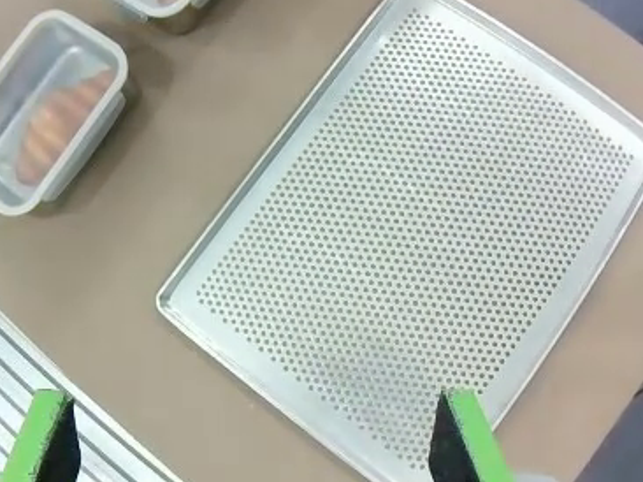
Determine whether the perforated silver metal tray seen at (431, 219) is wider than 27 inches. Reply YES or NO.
NO.
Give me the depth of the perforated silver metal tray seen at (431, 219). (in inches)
21.5
